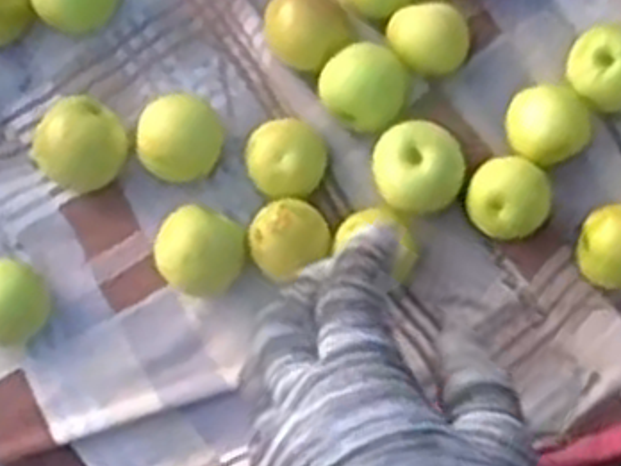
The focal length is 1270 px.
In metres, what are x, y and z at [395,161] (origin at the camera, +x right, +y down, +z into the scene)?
(0.031, -0.026, 0.467)

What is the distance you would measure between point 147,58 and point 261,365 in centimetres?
16.9

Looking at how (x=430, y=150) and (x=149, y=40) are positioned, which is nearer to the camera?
(x=430, y=150)

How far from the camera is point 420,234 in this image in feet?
1.591

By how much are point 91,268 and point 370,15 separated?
14.6cm

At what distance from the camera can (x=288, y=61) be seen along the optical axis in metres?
0.490

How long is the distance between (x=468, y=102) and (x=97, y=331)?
168mm

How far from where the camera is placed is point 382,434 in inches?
13.53

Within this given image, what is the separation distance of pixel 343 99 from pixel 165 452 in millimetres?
148

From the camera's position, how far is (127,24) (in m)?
0.514

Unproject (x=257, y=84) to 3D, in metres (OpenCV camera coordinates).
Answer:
(-0.021, -0.059, 0.507)

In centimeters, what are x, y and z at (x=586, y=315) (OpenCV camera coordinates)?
(10.3, 3.1, 47.0)

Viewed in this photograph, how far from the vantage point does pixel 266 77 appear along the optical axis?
50.5cm

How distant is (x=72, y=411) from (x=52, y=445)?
14 millimetres

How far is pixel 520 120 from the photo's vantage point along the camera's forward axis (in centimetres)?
47.1

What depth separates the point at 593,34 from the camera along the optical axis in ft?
1.552

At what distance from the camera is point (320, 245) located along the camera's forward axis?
18.49 inches

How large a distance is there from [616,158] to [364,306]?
0.158 meters

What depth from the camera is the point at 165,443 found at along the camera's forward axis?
18.87 inches
